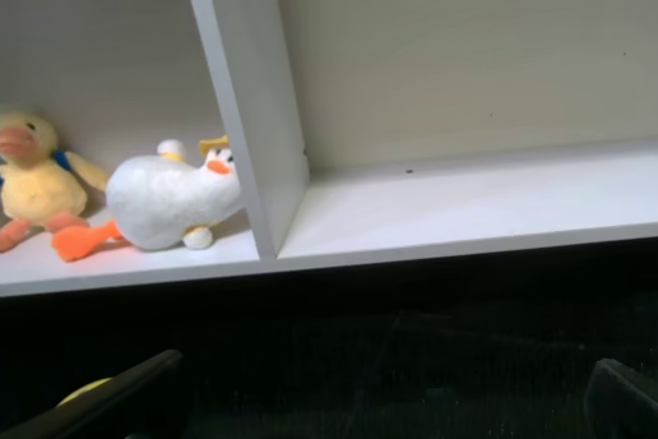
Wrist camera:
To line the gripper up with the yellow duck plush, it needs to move 12.9 inches left.
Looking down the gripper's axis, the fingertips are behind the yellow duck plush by 10.9 inches.
